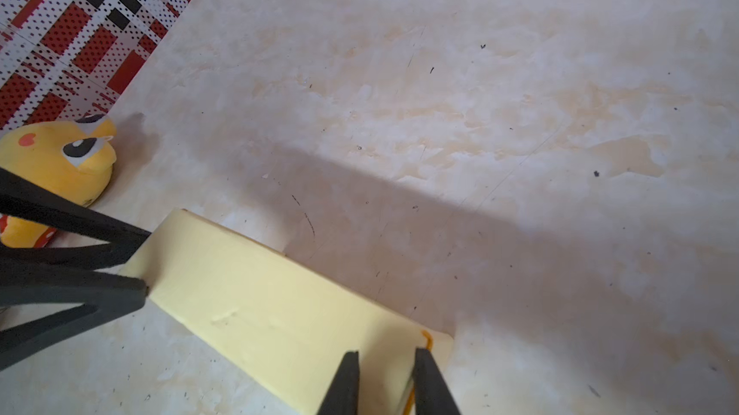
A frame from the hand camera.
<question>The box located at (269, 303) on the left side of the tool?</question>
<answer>Yes</answer>
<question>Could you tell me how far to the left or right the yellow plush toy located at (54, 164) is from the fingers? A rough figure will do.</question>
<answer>Left: 0.33 meters</answer>
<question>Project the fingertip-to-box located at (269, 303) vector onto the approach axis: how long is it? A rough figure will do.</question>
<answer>0.03 meters</answer>
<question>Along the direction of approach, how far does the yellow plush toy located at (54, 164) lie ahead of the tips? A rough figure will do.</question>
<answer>0.21 meters</answer>
